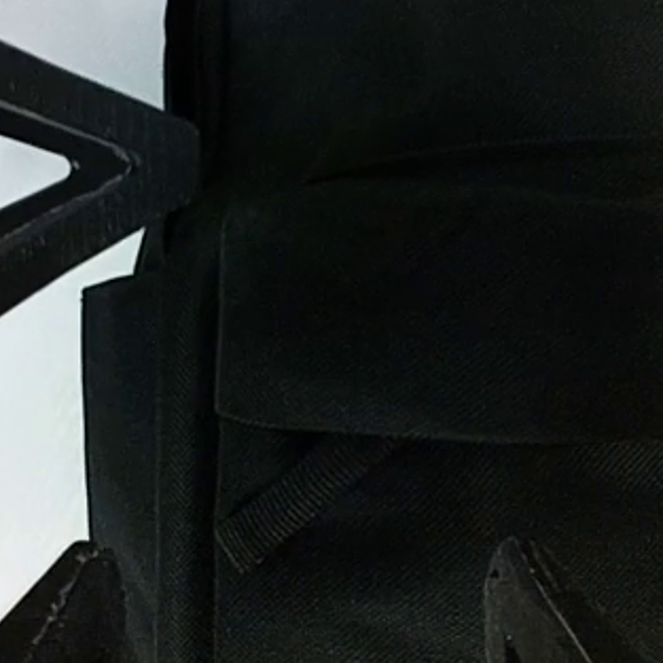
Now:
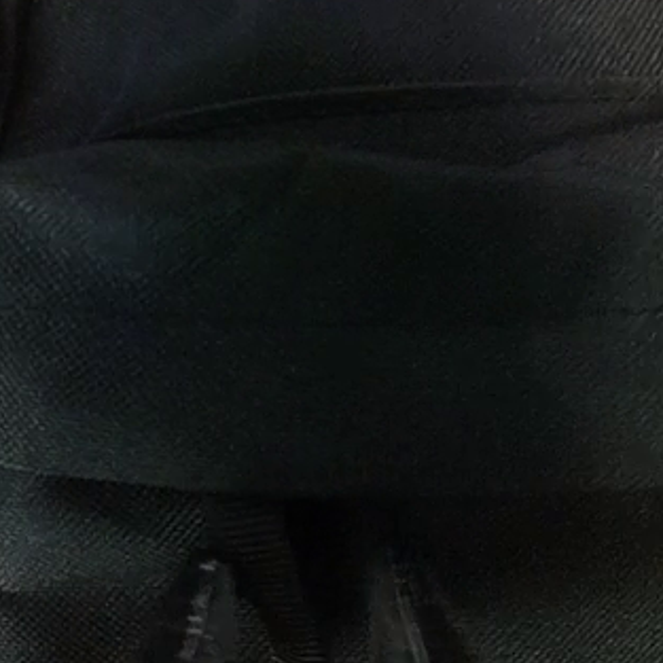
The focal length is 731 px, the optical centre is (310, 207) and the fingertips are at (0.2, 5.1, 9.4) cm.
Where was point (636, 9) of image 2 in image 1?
out of view
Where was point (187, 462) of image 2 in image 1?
[401, 416]
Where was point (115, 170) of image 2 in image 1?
[335, 203]
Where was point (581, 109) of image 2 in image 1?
out of view
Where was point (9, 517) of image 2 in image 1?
[247, 466]
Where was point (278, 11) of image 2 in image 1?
[455, 72]
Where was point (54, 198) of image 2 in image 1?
[289, 224]
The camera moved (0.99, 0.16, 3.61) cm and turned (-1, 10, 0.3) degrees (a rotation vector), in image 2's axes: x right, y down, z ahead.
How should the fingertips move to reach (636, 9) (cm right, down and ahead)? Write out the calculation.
In image 1: out of view, so can't triangulate
Estimated depth ≈ 10.9 cm
Right of the camera ≈ 5.3 cm
Down from the camera ≈ -3.2 cm
From the fingertips = (right, down, depth) - fingertips = (5.3, -3.2, 10.9) - (0.2, 5.1, 9.4) = (5.1, -8.3, 1.5) cm
Would closing now pinch that exact spot? no
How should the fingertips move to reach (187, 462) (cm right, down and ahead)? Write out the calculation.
In image 1: (401, 416)
Lens distortion: too large to triangulate
Estimated depth ≈ 8.9 cm
Right of the camera ≈ -1.6 cm
Down from the camera ≈ 3.3 cm
From the fingertips = (right, down, depth) - fingertips = (-1.6, 3.3, 8.9) - (0.2, 5.1, 9.4) = (-1.8, -1.8, -0.5) cm
Would closing now pinch that exact spot? no
